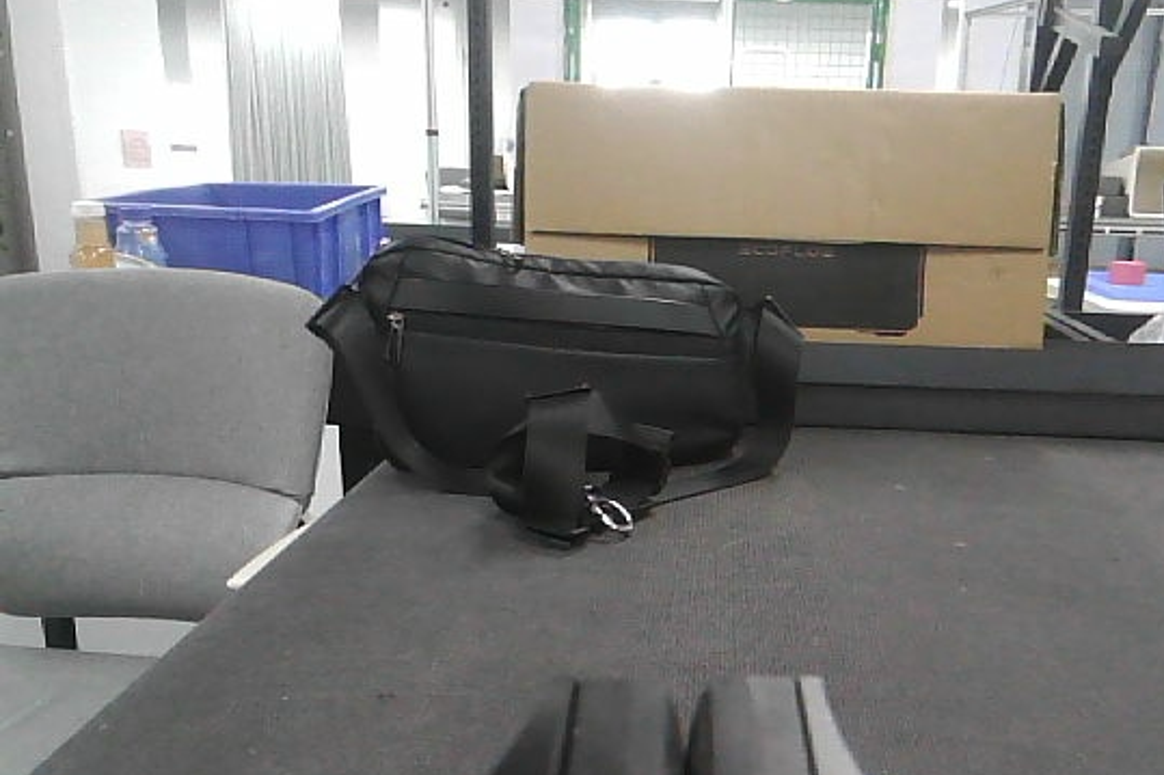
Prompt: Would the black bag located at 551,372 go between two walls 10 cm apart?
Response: No

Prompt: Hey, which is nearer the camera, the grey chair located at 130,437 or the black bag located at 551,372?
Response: black bag

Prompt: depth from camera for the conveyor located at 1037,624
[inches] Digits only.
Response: 21.6

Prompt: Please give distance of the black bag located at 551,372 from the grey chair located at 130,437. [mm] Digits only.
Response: 656

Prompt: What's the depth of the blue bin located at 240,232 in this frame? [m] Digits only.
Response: 1.432

